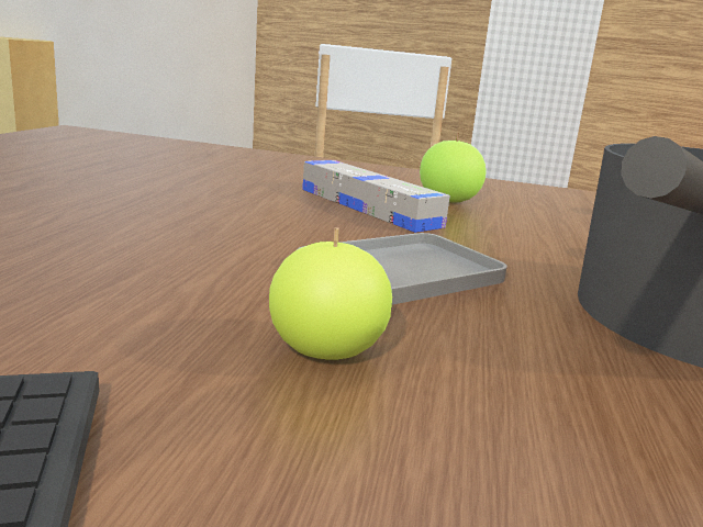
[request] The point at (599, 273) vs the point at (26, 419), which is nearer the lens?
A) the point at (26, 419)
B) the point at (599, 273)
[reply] A
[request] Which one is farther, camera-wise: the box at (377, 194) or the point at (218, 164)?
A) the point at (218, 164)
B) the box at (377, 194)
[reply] A
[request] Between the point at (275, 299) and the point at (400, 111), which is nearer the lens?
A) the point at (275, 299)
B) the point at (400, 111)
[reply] A
